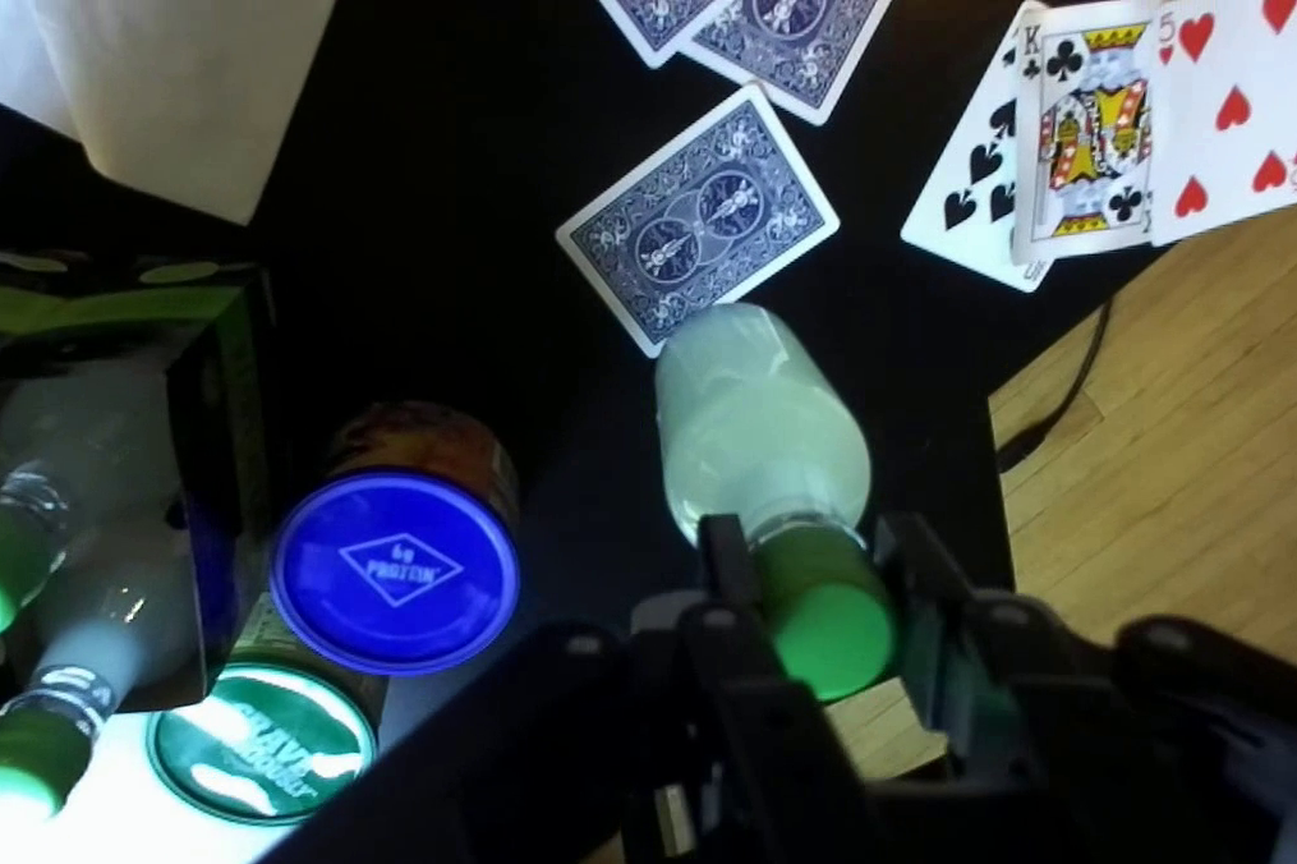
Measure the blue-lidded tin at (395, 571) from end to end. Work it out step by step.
Physical size ≈ 10.1 cm
Edges: (395, 404), (395, 674)
Apparent size = 674 − 404 = 270 px
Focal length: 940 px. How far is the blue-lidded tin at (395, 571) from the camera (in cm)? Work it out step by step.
Depth = focal length × physical size ÷ apparent size = 940 × 10.1 ÷ 270 = 35.2 cm
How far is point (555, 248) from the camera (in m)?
0.34
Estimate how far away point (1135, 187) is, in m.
0.35
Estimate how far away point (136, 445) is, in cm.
24.8
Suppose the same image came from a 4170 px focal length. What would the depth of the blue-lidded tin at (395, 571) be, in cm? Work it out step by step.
Depth = focal length × physical size ÷ apparent size = 4170 × 10.1 ÷ 270 = 156.0 cm
